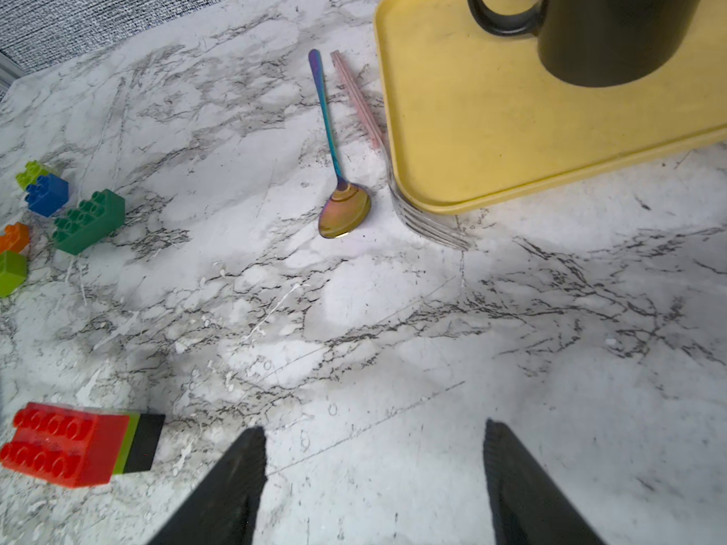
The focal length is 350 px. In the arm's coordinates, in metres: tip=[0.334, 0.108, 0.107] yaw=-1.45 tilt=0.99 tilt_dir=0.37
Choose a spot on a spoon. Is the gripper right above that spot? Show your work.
Spoon: pixel (347, 209)
Where the gripper would land: (441, 450)
Offset right in the picture: about -0.050 m
Offset up in the picture: about 0.133 m
Picture right, in the arm's axes = (cos(yaw), sin(yaw)) = (cos(-1.45), sin(-1.45)) = (0.121, -0.993)
Picture up, in the arm's axes = (-sin(yaw), cos(yaw)) = (0.993, 0.121)
Move = offset right * picture right + offset up * picture up = -0.050 * (0.121, -0.993) + 0.133 * (0.993, 0.121) = (0.126, 0.066) m
Goal = tip + move = (0.334, 0.108) + (0.126, 0.066) = (0.460, 0.174) m
Length of the move = sqrt(0.126^2 + 0.066^2) = 0.142 m
Lined up (within 0.02 m)? 0.142 >= 0.02, so no
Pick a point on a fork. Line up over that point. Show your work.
Fork: pixel (431, 228)
Where the gripper would land: (441, 450)
Offset right in the picture: about 0.005 m, after correcting for the viewing angle (in raw pixels, the point is left of the landing spot)
Offset up in the picture: about 0.111 m
Picture right, in the arm's axes = (cos(yaw), sin(yaw)) = (cos(-1.45), sin(-1.45)) = (0.121, -0.993)
Picture up, in the arm's axes = (-sin(yaw), cos(yaw)) = (0.993, 0.121)
Move = offset right * picture right + offset up * picture up = 0.005 * (0.121, -0.993) + 0.111 * (0.993, 0.121) = (0.111, 0.008) m
Goal = tip + move = (0.334, 0.108) + (0.111, 0.008) = (0.445, 0.116) m
Length of the move = sqrt(0.111^2 + 0.008^2) = 0.111 m
Lined up to begin with (within 0.02 m)? 0.111 >= 0.02, so no
